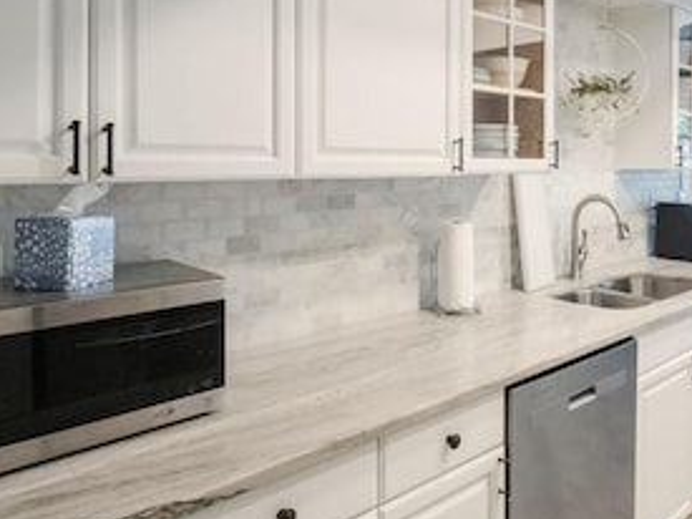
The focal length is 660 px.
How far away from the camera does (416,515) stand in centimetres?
156

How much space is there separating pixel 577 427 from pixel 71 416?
1.27m

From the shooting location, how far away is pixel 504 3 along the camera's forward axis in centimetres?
211

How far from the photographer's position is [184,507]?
47.2 inches

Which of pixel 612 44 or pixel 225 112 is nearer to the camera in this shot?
pixel 225 112

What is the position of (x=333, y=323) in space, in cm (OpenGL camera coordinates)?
(-2, -19, -216)

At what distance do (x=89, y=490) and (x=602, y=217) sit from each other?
8.26 feet

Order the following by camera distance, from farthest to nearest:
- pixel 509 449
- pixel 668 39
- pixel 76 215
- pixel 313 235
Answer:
pixel 668 39 → pixel 313 235 → pixel 509 449 → pixel 76 215

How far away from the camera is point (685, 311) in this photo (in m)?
2.22

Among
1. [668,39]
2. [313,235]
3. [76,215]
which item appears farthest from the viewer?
[668,39]

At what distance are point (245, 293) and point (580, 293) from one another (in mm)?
1401

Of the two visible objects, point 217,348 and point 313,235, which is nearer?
point 217,348

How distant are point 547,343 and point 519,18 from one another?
1137 mm

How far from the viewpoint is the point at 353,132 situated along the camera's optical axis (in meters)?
1.76

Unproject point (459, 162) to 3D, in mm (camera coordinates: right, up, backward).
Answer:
(364, 306, -2006)

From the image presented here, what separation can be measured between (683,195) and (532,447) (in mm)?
2487

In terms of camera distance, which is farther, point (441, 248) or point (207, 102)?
point (441, 248)

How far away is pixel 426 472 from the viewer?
1.56m

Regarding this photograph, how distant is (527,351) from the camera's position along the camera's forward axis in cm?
185

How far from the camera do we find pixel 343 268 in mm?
2164

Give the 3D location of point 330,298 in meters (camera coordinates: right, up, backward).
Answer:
(-0.02, -0.11, -2.14)

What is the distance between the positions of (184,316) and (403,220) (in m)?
1.02

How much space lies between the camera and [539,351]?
184 centimetres
